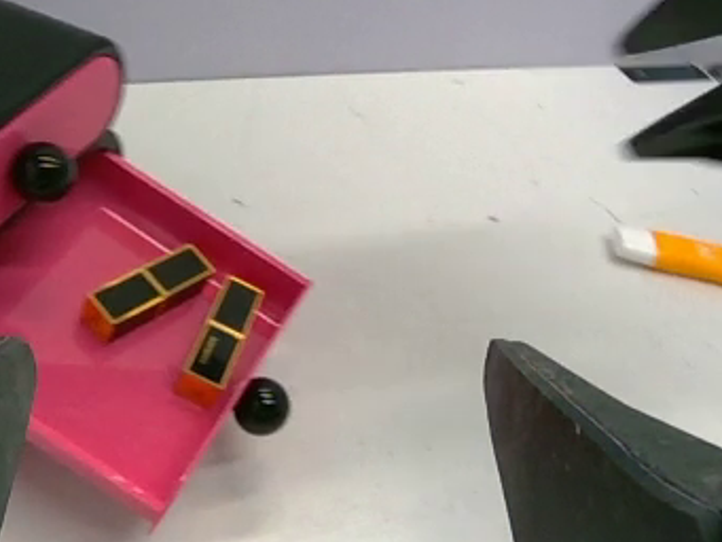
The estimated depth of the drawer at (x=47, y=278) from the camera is 41.1cm.
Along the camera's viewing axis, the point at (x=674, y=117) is 40.5cm out.
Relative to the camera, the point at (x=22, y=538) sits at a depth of 40.8cm.
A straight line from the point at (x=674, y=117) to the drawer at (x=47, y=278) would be 31.6cm long.
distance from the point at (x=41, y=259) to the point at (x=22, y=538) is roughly 14.3cm
